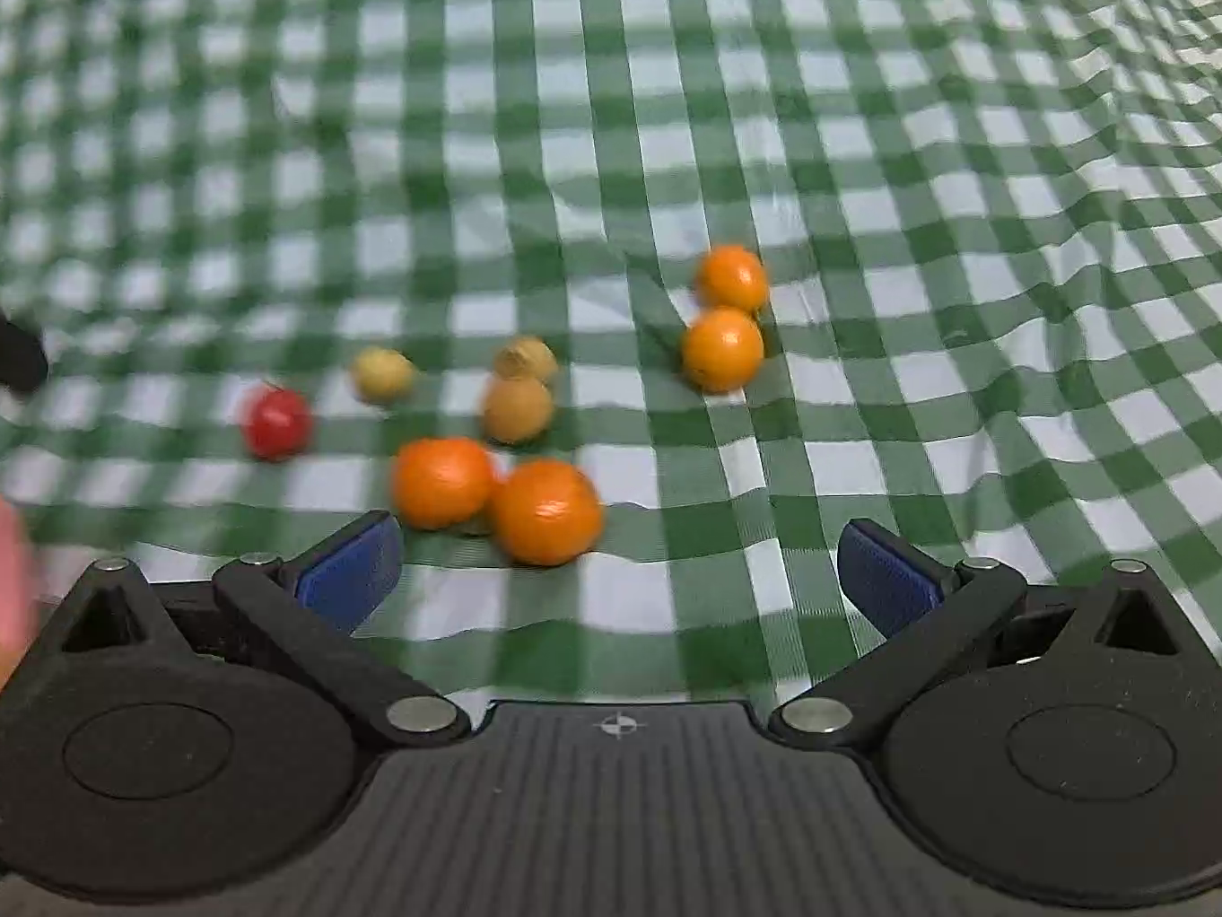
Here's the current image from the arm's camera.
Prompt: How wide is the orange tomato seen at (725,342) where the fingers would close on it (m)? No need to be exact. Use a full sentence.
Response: The orange tomato seen at (725,342) is approximately 0.04 m in width.

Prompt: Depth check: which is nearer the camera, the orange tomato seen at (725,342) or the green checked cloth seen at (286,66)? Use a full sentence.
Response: Comparing the orange tomato seen at (725,342) and the green checked cloth seen at (286,66), the smaller distance from the camera belongs to the orange tomato.

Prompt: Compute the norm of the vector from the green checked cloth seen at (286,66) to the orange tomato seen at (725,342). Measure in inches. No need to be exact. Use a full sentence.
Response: Between the green checked cloth seen at (286,66) and the orange tomato seen at (725,342), the distance is 14 in.

